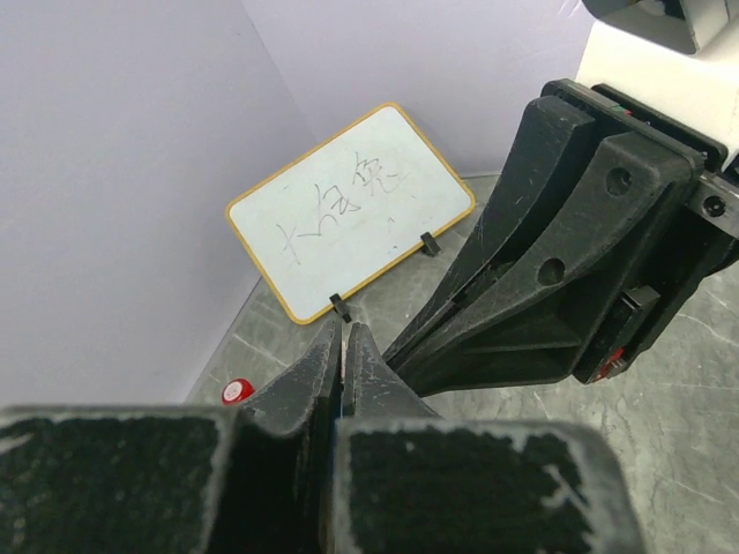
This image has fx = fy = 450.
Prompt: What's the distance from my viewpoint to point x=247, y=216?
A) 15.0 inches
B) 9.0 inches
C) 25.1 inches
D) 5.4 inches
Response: C)

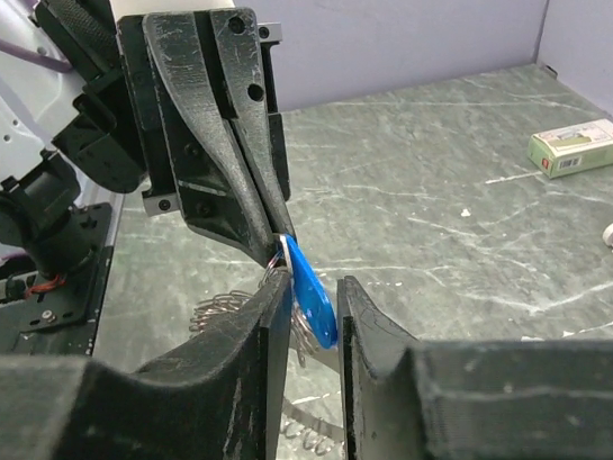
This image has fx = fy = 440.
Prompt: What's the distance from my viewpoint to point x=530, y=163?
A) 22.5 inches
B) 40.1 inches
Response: A)

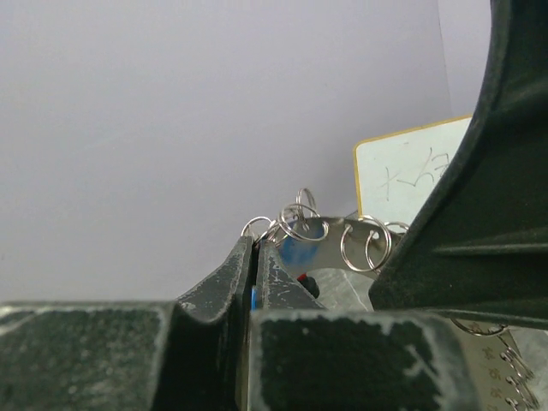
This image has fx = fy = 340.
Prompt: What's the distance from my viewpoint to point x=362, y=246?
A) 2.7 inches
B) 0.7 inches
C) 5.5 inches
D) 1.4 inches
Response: C)

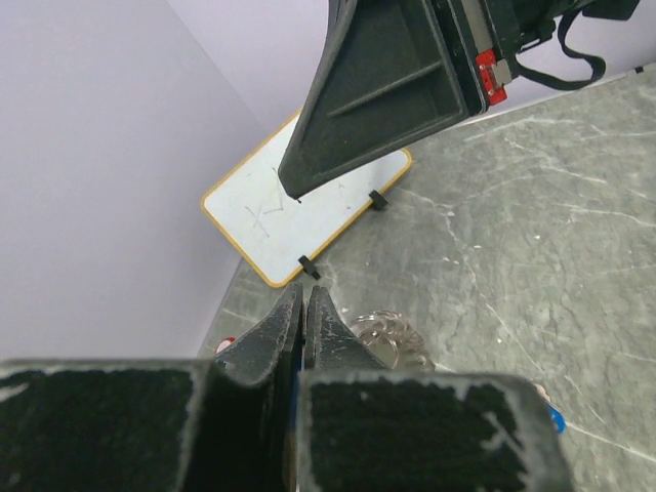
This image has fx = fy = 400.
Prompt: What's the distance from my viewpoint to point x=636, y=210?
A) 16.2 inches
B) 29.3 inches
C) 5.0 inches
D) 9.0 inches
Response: A)

